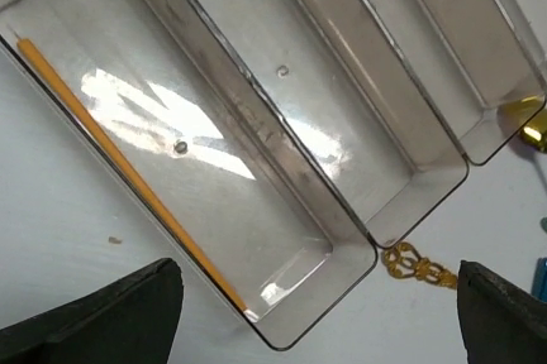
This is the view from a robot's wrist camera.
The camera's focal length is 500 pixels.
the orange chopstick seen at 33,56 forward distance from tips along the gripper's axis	14.5 centimeters.
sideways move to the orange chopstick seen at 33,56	15.3 centimeters to the left.
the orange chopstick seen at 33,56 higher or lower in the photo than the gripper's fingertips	Higher.
